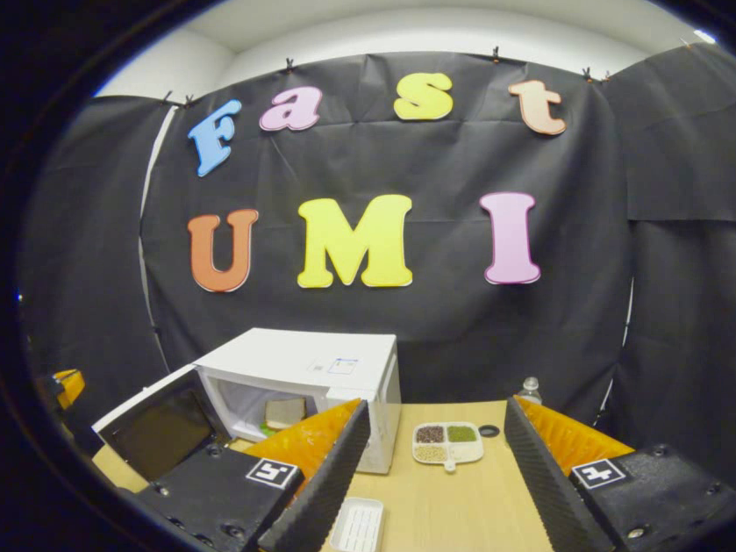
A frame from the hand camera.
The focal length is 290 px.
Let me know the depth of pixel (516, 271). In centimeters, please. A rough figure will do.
Looks like 75 centimeters.
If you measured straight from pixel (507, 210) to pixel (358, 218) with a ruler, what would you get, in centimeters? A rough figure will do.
Around 46 centimeters, point to point.
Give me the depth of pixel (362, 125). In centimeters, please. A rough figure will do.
About 82 centimeters from the camera.
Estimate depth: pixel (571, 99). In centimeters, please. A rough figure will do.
The depth is 64 centimeters.
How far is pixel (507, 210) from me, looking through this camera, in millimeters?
About 750 millimeters.
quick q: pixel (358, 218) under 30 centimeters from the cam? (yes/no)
no
